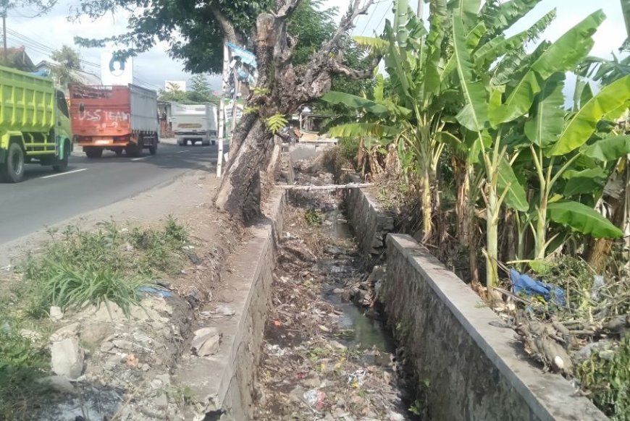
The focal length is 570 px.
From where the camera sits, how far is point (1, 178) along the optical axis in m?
14.0

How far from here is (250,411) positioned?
5.40m

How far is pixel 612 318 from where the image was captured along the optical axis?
4230 millimetres

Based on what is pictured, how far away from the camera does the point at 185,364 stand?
14.4 ft

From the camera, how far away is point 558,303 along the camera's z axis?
4918mm

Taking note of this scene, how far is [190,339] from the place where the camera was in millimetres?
4809

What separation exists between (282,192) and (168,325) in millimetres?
10455

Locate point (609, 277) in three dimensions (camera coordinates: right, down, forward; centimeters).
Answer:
(279, 63, 543)

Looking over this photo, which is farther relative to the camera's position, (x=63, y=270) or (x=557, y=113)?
(x=557, y=113)

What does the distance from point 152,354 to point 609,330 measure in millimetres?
3277

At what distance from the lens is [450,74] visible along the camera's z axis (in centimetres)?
693

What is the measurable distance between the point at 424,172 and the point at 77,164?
16.1m

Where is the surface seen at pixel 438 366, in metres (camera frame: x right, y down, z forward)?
(1.19, 1.51, 5.54)

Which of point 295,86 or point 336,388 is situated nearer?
point 336,388

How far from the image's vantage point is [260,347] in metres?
6.91

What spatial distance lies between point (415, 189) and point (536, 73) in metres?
5.36

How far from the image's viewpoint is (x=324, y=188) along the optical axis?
14.4 m

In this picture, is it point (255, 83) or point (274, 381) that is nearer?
point (274, 381)

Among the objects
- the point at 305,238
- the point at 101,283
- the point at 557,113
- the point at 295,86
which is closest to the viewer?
the point at 101,283

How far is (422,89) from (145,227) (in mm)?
4063

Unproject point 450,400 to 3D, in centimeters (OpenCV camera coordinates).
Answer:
(118, 166, 500)

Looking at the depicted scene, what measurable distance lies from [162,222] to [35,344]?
4017mm

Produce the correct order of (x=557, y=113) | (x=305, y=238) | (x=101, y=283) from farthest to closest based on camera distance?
1. (x=305, y=238)
2. (x=557, y=113)
3. (x=101, y=283)
